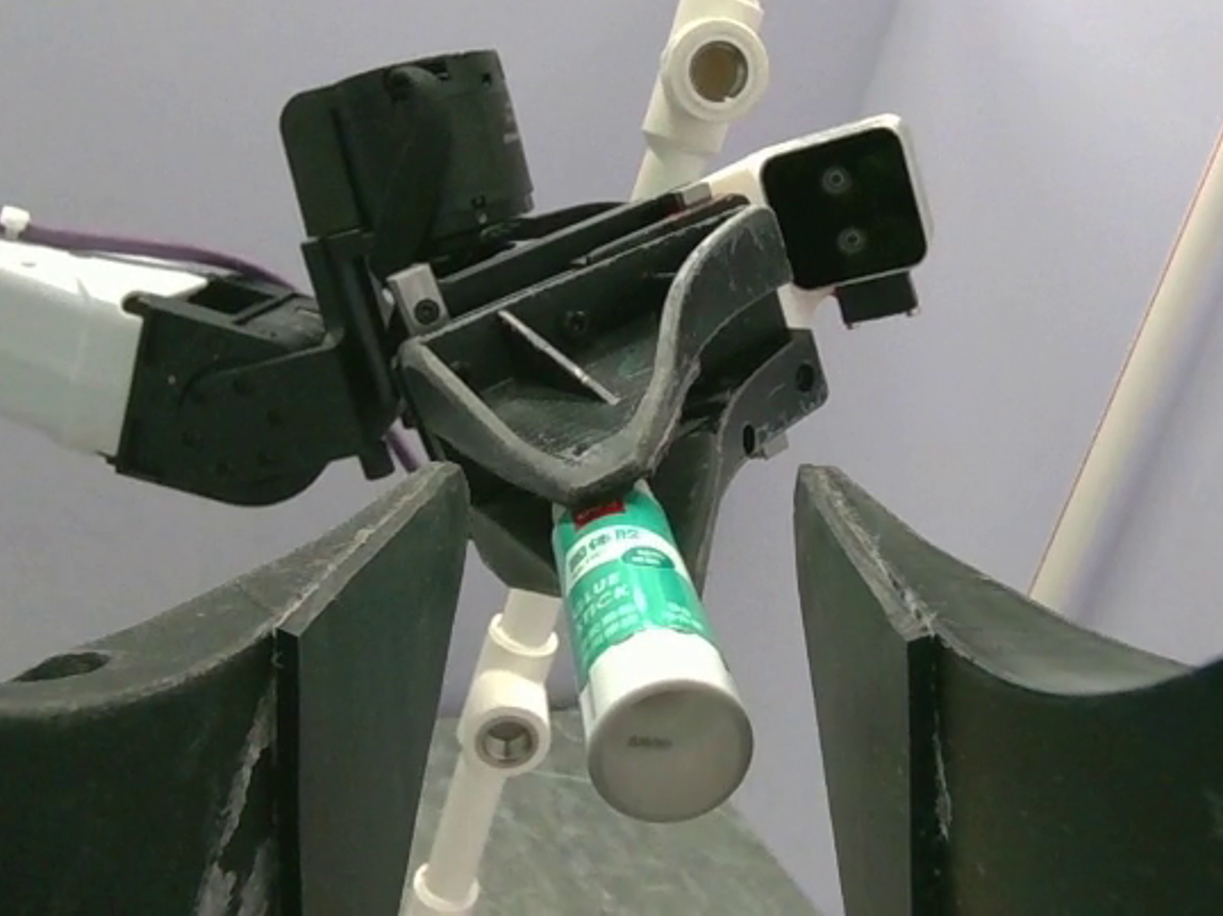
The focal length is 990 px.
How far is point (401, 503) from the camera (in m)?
0.126
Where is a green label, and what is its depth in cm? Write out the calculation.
Pixel: (621, 569)
Edges: (566, 600), (680, 560)
Apparent size = √((680 − 566)² + (600 − 560)²) = 121 px
Real size ≈ 1.7 cm
Depth = focal length × real size / apparent size = 990 × 1.7 / 121 = 13.9 cm
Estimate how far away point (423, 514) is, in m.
0.125
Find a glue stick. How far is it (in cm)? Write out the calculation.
Pixel: (669, 728)
Edges: (579, 677), (712, 636)
Apparent size = √((712 − 579)² + (677 − 636)²) = 139 px
Real size ≈ 1.7 cm
Depth = focal length × real size / apparent size = 990 × 1.7 / 139 = 12.1 cm
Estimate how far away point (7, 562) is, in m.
0.691
